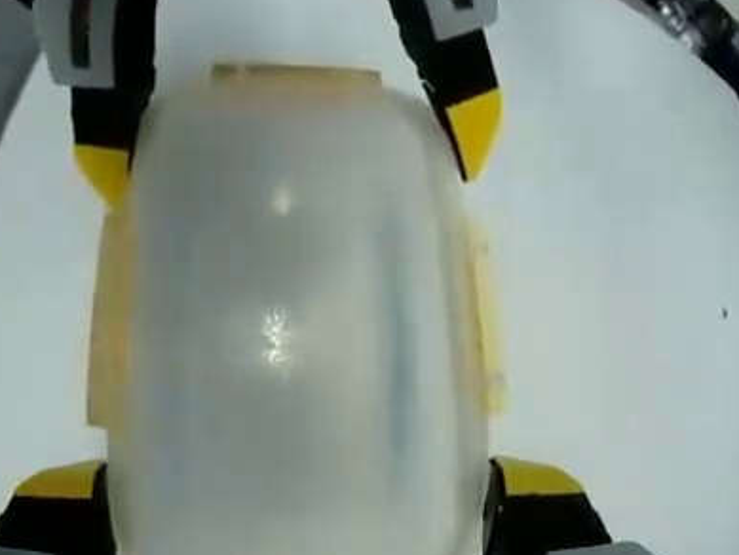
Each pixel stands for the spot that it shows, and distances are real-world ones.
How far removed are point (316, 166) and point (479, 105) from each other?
0.061m

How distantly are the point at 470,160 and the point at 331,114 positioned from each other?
5.4cm

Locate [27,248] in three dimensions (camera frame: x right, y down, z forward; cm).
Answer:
(-17.1, -1.5, 14.9)

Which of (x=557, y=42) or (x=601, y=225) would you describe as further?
(x=557, y=42)

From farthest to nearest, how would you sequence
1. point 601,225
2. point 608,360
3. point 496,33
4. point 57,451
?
point 496,33 > point 601,225 > point 608,360 > point 57,451

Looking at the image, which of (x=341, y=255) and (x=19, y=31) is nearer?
(x=341, y=255)

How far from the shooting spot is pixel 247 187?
129 mm

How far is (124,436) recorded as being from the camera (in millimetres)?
100

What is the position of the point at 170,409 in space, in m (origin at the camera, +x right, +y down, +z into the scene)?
(-0.058, 0.040, 0.105)

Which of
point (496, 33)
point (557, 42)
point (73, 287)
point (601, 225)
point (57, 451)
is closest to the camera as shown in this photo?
point (57, 451)

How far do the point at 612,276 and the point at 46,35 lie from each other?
31.5 cm

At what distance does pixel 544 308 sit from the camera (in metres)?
0.215

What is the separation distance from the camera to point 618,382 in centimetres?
21.7

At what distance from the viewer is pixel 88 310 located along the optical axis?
152 mm

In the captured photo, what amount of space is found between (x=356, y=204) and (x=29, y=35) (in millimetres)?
290

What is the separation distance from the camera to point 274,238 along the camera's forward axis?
0.128 meters

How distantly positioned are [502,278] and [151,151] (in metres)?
0.181

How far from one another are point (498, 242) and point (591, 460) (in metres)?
0.144

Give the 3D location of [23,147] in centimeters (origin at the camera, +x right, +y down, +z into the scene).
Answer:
(-19.8, -7.8, 16.1)

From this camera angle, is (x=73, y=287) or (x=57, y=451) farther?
(x=73, y=287)

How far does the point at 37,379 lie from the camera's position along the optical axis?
0.135m

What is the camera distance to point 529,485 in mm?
88

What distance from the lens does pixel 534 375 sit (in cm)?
20.2
